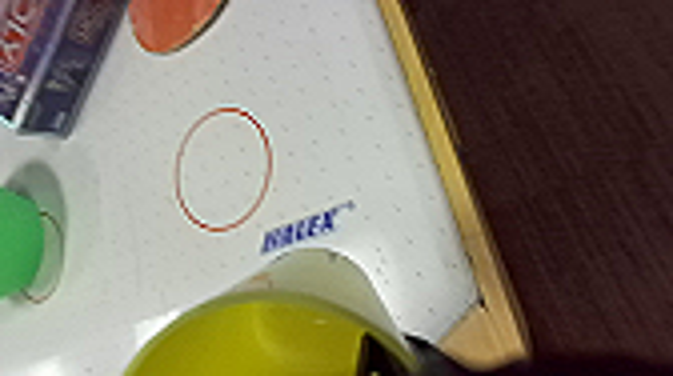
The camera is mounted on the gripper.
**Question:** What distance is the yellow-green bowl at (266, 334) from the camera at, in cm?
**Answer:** It's 15.3 centimetres away.

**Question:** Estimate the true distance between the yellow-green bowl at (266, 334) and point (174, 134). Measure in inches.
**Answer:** roughly 12.3 inches

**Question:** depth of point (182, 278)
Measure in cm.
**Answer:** Around 37.4 centimetres.

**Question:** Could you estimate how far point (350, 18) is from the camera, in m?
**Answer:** Roughly 0.306 metres.

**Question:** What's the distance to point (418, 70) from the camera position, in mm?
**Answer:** Its depth is about 257 millimetres.

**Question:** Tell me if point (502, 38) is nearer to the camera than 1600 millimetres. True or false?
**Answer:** true

